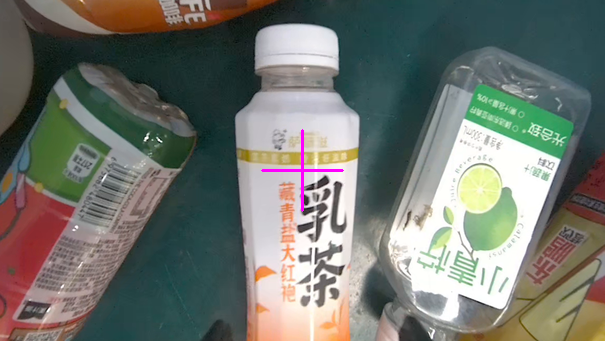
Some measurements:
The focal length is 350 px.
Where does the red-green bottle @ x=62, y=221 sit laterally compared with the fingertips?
98mm to the left.
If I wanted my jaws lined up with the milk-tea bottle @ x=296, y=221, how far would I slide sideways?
5mm to the left.
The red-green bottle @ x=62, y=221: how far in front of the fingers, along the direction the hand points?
50mm.
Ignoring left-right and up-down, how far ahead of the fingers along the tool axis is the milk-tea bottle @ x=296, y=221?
42mm.
